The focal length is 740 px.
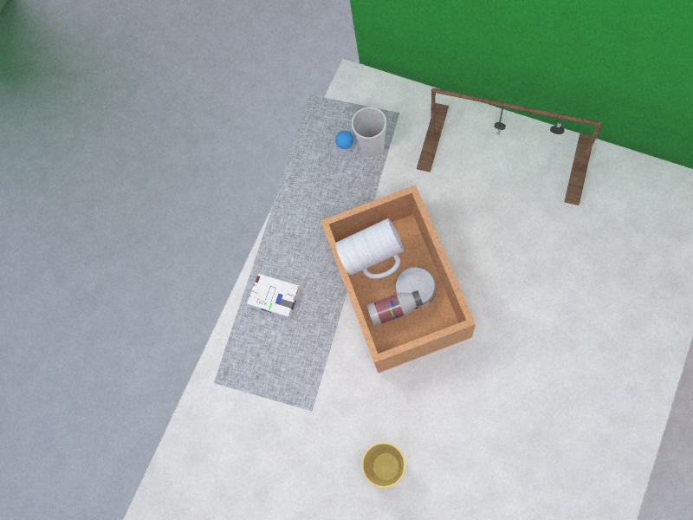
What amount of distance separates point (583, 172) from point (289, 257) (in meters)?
0.639

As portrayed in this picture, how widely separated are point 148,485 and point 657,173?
3.965 feet

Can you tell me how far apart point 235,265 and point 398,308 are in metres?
1.108

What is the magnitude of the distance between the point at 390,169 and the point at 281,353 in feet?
1.500

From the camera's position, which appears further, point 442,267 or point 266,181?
point 266,181

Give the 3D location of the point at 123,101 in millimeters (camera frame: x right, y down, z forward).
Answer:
(-802, -569, 2667)

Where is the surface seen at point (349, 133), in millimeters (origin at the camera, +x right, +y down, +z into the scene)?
(7, -275, 1605)

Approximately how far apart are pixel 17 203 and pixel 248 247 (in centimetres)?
84.9

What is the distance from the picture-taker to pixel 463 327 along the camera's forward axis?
4.471 ft

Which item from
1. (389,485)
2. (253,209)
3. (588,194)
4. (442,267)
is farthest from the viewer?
(253,209)

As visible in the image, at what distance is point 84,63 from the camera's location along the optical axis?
8.972 ft

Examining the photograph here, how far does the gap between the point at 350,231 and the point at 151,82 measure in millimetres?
1473

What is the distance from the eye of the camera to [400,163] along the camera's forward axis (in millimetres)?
1607

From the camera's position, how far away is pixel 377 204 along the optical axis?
1.454 metres

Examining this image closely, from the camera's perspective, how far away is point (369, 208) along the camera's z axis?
1.453 m

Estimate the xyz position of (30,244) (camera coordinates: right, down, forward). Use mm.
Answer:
(-1078, -52, 2533)

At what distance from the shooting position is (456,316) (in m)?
1.489

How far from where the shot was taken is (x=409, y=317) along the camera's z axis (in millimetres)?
1498

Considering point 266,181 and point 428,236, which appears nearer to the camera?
point 428,236

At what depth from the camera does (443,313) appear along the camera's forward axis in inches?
58.80

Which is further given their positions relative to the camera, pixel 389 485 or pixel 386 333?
pixel 386 333

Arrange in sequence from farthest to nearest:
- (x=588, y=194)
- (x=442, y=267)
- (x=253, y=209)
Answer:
(x=253, y=209)
(x=588, y=194)
(x=442, y=267)

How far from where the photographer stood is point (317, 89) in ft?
8.529
